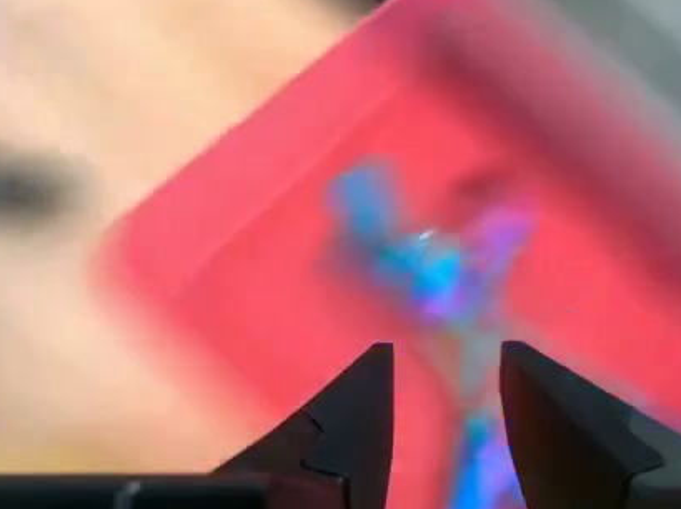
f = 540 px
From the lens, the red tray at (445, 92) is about 27 cm away.
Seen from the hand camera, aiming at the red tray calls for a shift up.
